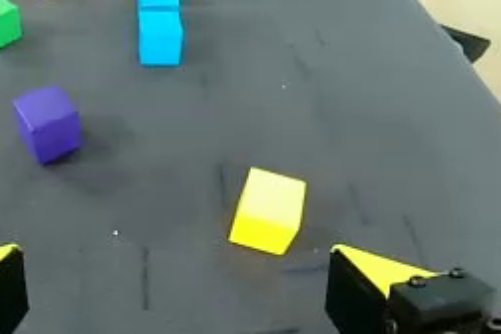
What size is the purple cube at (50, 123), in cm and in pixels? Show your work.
Real size: about 4.1 cm
Endpoints: (34, 91), (65, 154)
Apparent size = sqrt((65 - 34)^2 + (154 - 91)^2) = 70 px
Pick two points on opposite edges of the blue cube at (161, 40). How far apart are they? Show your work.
Real size: about 4.1 cm
Endpoints: (161, 10), (161, 64)
Apparent size = 64 - 10 = 54 px
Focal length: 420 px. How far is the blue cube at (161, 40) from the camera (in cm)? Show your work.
Distance = focal length * real size / apparent size = 420 * 4.1 / 54 = 31.9 cm
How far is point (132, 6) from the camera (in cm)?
37.9
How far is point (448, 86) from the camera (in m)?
0.34
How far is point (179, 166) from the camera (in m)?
0.25
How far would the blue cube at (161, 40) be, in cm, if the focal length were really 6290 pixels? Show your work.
Distance = focal length * real size / apparent size = 6290 * 4.1 / 54 = 477.6 cm
